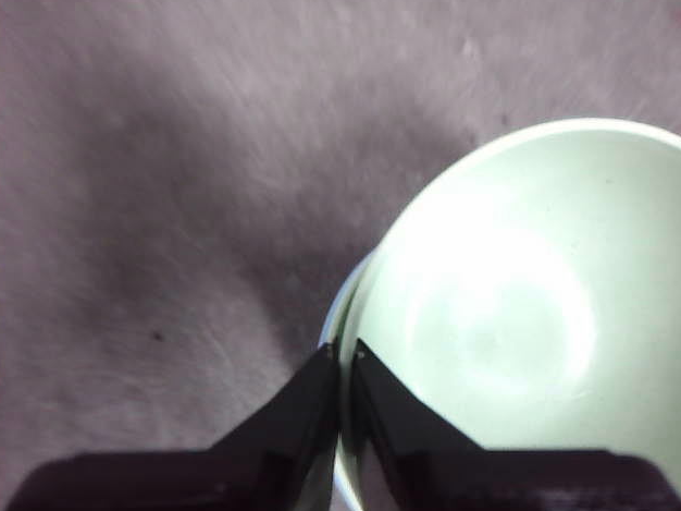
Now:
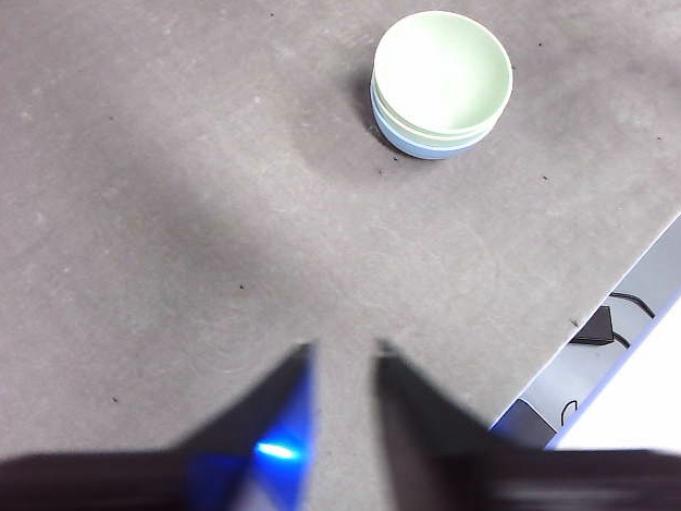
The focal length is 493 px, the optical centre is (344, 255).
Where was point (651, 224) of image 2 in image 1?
out of view
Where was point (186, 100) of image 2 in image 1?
out of view
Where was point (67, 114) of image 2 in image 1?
out of view
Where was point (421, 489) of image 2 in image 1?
on the gripper
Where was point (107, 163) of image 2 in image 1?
out of view
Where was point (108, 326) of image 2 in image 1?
out of view
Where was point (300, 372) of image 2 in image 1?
on the gripper
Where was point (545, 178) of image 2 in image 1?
out of view
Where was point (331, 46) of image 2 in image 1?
out of view
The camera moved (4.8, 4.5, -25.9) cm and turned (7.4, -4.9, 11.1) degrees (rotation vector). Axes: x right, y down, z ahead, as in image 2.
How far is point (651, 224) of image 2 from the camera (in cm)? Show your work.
Match in image 1: out of view, so can't triangulate
Estimated depth ~ 54.5 cm
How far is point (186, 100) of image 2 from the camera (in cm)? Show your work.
Match in image 1: out of view, so can't triangulate
Estimated depth ~ 55.8 cm
